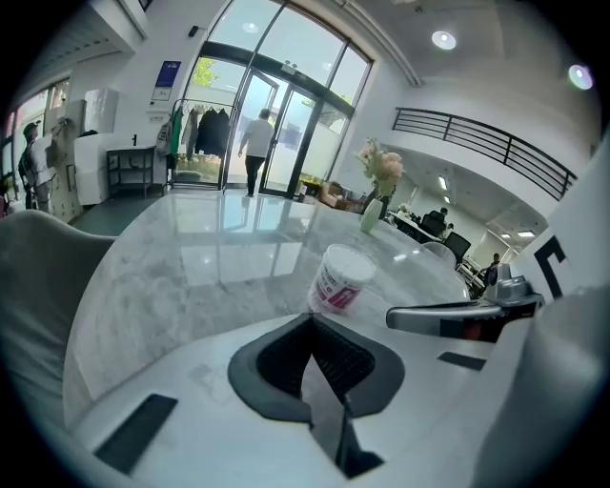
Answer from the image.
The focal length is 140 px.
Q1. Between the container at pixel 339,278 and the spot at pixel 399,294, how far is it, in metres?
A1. 0.198 metres

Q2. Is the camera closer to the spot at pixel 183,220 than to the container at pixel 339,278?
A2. nope

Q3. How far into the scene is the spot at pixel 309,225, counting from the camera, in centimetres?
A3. 39.8 centimetres

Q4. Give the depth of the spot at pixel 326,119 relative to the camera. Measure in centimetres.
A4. 266.4 centimetres

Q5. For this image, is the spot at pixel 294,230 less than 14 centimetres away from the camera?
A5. nope

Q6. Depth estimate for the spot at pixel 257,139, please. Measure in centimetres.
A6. 203.8 centimetres

